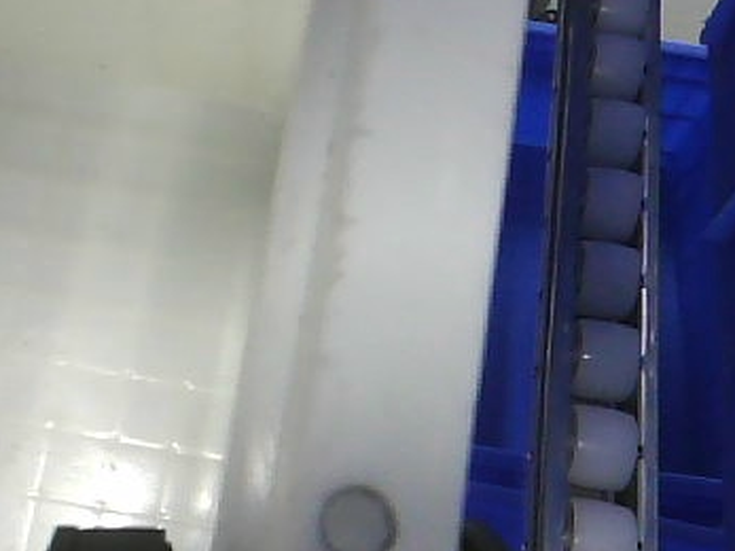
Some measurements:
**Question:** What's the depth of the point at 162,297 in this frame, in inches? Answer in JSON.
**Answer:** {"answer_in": 12.2}

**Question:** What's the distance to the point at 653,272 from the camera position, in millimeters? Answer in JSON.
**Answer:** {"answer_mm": 424}

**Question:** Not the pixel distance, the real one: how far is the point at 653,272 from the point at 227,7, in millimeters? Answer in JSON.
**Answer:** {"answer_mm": 221}

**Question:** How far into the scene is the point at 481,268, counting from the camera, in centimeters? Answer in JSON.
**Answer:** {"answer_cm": 8.4}

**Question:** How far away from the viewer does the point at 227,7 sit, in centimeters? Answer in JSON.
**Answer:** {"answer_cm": 27.5}

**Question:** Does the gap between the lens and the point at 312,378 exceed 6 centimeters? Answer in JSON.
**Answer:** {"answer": true}

